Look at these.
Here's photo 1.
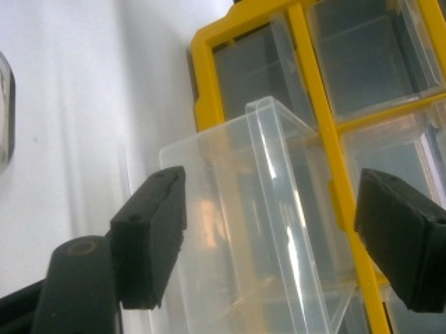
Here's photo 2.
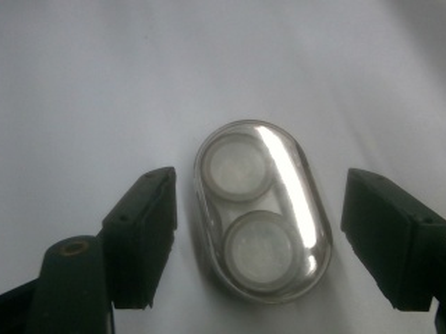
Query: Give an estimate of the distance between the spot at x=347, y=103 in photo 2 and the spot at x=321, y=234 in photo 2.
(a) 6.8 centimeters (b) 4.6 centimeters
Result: (a)
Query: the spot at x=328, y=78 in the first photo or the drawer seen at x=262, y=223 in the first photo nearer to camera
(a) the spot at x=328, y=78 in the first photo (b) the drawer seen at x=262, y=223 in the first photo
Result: (b)
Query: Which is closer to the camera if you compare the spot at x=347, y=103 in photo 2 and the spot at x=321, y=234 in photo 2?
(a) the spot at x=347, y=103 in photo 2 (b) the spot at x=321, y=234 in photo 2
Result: (b)
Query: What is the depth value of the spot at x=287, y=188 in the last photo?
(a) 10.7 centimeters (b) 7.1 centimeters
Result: (a)
